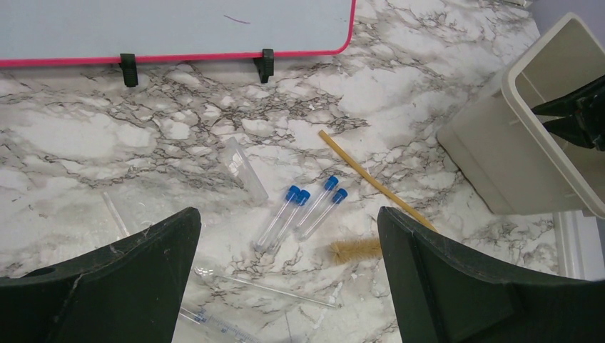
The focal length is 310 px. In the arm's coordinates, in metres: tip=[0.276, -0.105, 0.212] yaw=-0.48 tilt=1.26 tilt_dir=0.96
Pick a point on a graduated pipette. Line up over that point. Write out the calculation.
Graduated pipette: pixel (207, 322)
Spot straight below the gripper: (226, 255)
Offset right in the picture ≈ -0.013 m
Offset up in the picture ≈ -0.063 m
Picture right, in the arm's axes = (cos(yaw), sin(yaw)) = (cos(-0.48), sin(-0.48)) = (0.887, -0.462)
Picture up, in the arm's axes = (-sin(yaw), cos(yaw)) = (0.462, 0.887)
Move = offset right × picture right + offset up × picture up = -0.013 × (0.887, -0.462) + (-0.063) × (0.462, 0.887) = (-0.041, -0.050) m
Target = tip + move = (0.276, -0.105) + (-0.041, -0.050) = (0.235, -0.155) m
Length of the move = √((-0.041)² + (-0.050)²) = 0.065 m
Lined up to begin with (within 0.02 m)? 0.065 ≥ 0.02, so no
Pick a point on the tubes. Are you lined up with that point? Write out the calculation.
Tubes: pixel (287, 215)
Spot straight below the gripper: (226, 255)
Offset right in the picture ≈ 0.065 m
Offset up in the picture ≈ 0.048 m
Picture right, in the arm's axes = (cos(yaw), sin(yaw)) = (cos(-0.48), sin(-0.48)) = (0.887, -0.462)
Picture up, in the arm's axes = (-sin(yaw), cos(yaw)) = (0.462, 0.887)
Move = offset right × picture right + offset up × picture up = 0.065 × (0.887, -0.462) + 0.048 × (0.462, 0.887) = (0.080, 0.013) m
Target = tip + move = (0.276, -0.105) + (0.080, 0.013) = (0.356, -0.092) m
Length of the move = √(0.080² + 0.013²) = 0.081 m
Lined up (within 0.02 m)? 0.081 ≥ 0.02, so no
